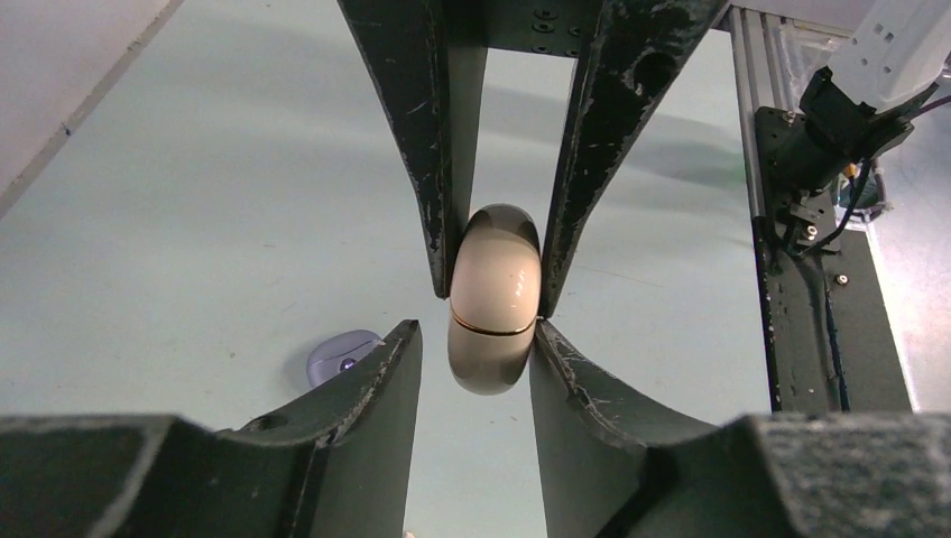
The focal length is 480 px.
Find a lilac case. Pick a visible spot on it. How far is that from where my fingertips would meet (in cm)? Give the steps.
Where the fingertips would meet: pixel (473, 331), depth ~ 14.9 cm
Lilac case: pixel (338, 353), depth ~ 37.5 cm
Ahead = object depth - fingertip depth = 37.5 - 14.9 = 22.6 cm
Right of the fingertips ~ -10.8 cm
Down from the fingertips ~ 4.6 cm
Total distance = sqrt(ahead**2 + right**2 + down**2) = sqrt(22.6**2 + (-10.8)**2 + 4.6**2) = 25.5 cm
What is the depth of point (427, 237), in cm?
13.1
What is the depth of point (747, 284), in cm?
47.1
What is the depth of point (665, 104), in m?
0.58
